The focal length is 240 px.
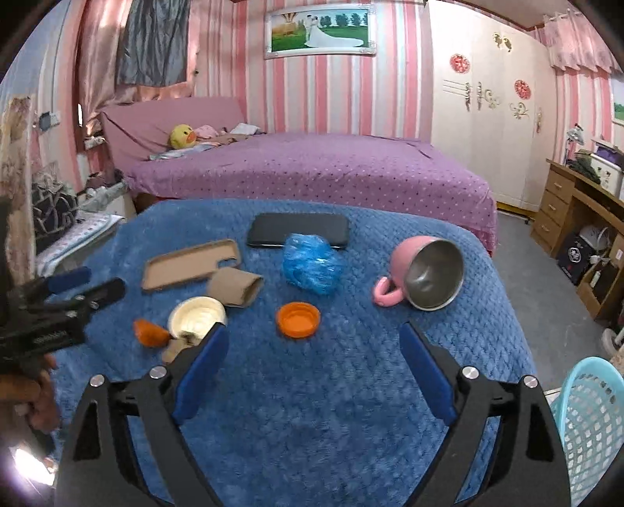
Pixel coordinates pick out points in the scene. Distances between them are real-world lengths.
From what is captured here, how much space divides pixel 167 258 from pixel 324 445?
1.064 feet

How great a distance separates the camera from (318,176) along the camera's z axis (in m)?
0.93

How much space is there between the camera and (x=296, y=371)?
18.8 cm

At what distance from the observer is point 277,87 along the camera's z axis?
2375 millimetres

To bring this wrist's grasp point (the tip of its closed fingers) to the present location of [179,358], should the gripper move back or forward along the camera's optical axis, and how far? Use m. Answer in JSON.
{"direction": "back", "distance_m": 0.052}

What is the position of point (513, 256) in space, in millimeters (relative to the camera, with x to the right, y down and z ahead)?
(1375, -2, 1223)

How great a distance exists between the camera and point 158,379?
0.06 m

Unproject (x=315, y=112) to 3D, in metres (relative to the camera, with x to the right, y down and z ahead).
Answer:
(0.029, -1.694, 2.475)

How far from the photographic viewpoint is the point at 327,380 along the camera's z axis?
18.0 centimetres

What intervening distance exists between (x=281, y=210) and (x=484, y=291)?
35.8 cm

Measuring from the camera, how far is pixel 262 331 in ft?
0.73

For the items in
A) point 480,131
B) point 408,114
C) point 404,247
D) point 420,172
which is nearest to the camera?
point 404,247

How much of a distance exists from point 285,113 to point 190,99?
119.5cm

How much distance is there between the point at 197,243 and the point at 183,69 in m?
2.14

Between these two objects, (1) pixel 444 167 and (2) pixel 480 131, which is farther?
(2) pixel 480 131

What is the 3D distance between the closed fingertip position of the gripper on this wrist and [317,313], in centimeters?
10.3

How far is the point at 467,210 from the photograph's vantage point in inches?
32.44

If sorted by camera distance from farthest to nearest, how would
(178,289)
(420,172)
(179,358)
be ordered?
(420,172), (178,289), (179,358)

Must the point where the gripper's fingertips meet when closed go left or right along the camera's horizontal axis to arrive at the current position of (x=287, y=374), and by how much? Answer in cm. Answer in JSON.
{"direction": "left", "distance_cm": 2.3}

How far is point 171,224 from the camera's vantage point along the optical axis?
409 mm

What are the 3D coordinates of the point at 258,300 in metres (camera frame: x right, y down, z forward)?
(-0.061, 0.049, 0.261)

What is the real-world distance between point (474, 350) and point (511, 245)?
5.780 feet

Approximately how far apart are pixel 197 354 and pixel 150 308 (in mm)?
221

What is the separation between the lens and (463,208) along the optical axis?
2.709 ft

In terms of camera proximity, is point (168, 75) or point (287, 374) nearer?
point (287, 374)

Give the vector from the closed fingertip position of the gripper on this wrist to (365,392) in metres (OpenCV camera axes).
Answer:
(0.041, 0.074, 0.040)

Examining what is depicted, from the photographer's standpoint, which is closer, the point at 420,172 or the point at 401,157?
the point at 420,172
